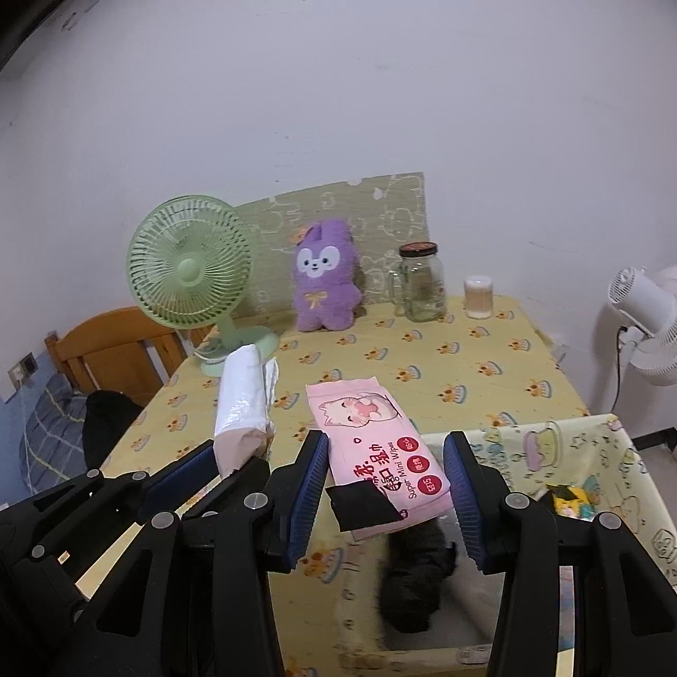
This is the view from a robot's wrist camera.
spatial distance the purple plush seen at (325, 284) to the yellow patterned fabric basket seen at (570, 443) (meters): 0.497
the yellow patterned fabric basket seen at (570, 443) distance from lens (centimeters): 20.9
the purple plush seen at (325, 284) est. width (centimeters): 12.1
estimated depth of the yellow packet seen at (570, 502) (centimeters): 19.8
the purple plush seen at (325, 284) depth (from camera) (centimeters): 58.6
